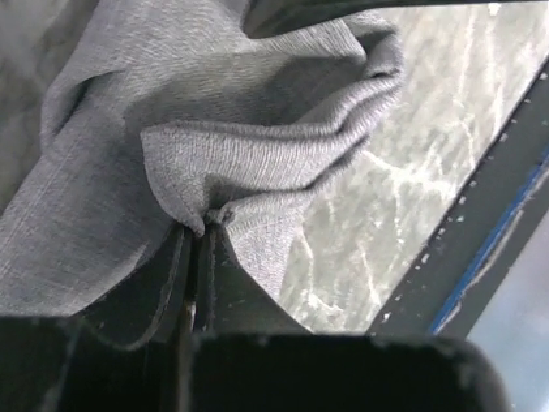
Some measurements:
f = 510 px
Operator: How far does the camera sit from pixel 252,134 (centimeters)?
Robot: 12.9 cm
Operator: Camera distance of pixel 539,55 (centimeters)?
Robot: 28.2 cm
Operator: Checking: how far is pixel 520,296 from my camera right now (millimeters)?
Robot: 425 mm
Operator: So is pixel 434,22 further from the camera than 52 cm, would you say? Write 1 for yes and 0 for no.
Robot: 0
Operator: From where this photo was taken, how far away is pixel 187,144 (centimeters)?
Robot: 12.3 cm
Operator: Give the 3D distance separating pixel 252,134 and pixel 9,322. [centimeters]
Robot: 10.0 cm
